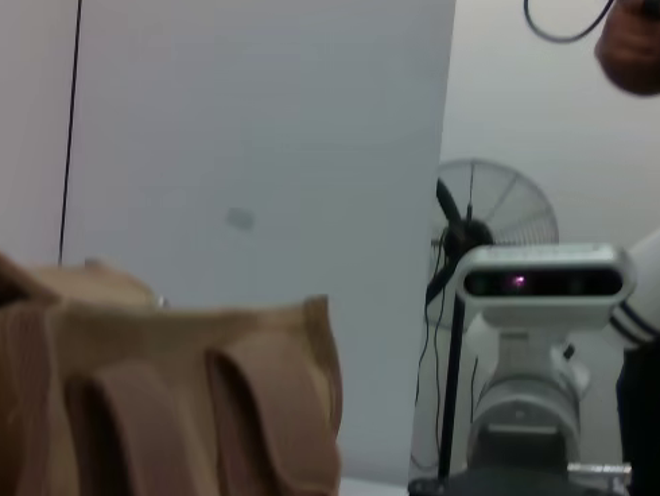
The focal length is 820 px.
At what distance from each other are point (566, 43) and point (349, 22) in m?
1.913

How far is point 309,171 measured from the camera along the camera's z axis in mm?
877

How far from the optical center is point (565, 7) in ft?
8.518

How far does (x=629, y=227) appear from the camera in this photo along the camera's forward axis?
8.495 ft

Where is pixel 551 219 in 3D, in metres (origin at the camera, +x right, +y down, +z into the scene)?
(0.693, -0.090, 2.626)

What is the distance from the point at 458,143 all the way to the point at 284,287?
6.084 ft

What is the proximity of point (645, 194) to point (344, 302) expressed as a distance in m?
1.962

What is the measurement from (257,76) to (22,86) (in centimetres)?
24.0

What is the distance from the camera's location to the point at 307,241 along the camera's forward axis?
879mm

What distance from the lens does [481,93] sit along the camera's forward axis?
2.629 meters

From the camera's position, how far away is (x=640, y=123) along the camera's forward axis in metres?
2.583

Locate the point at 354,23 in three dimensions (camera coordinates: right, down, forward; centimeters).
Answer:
(2.5, -23.4, 87.0)

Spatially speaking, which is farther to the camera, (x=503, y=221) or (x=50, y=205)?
(x=503, y=221)

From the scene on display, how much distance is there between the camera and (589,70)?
2.599 metres

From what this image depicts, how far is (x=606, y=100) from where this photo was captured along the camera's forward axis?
102.12 inches

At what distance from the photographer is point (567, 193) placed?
2.609 metres

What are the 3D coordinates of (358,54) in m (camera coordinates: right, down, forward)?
(0.030, -0.202, 0.868)

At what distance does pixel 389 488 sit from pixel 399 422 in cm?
7.1

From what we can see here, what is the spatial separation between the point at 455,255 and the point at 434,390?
51.6cm

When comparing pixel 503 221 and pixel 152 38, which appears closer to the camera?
pixel 152 38
